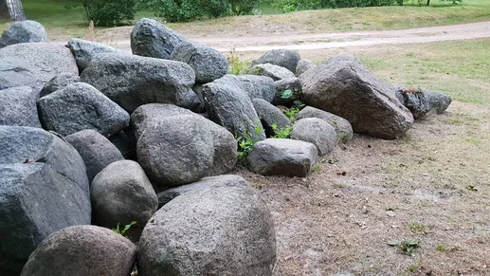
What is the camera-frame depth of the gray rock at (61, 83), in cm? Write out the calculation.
Edge pixels: (38, 94), (79, 76)
Actual size across the line of sight ≈ 43.4 cm
Apparent size = sqrt((79 - 38)^2 + (94 - 76)^2) = 45 px
Focal length ≈ 580 px
Depth = focal length * actual size / apparent size = 580 * 43.4 / 45 = 559.4 cm
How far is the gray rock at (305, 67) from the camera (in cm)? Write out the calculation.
Edge pixels: (295, 75), (316, 64)
Actual size across the line of sight ≈ 36.3 cm
Apparent size = sqrt((316 - 295)^2 + (75 - 64)^2) = 24 px
Depth = focal length * actual size / apparent size = 580 * 36.3 / 24 = 877.2 cm
